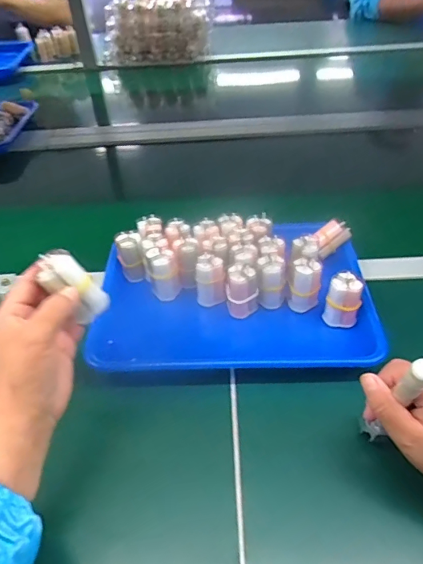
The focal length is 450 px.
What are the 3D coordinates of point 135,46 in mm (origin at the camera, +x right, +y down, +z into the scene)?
(-219, -675, 1288)

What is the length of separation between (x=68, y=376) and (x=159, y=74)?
3.836ft

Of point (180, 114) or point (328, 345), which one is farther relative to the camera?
point (180, 114)

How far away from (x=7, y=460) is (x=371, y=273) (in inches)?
18.60

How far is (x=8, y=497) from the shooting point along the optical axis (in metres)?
0.34

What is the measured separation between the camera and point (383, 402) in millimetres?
363

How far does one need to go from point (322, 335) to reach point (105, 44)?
1123 millimetres

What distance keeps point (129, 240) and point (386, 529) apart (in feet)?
1.40

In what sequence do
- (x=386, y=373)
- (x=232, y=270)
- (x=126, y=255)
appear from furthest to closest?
(x=126, y=255) > (x=232, y=270) > (x=386, y=373)

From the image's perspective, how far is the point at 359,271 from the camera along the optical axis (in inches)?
22.66

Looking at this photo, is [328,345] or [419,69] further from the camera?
[419,69]

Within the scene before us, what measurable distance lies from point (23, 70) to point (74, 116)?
1.775 ft

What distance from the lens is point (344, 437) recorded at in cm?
45.9

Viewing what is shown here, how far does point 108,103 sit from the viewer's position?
1385 millimetres

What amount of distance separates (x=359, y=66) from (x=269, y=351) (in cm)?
159.6

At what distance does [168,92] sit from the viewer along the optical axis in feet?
4.60

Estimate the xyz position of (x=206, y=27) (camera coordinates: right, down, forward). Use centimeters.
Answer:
(-1.5, -70.3, 124.3)

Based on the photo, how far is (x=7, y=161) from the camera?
3.127ft

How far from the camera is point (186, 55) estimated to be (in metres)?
1.29

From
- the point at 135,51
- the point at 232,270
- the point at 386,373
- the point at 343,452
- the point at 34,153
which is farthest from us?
the point at 135,51

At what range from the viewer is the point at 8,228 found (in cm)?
102.0

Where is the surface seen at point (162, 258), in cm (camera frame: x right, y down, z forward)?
(-6.0, -2.8, 55.0)

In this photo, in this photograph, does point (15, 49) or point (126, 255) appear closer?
point (126, 255)
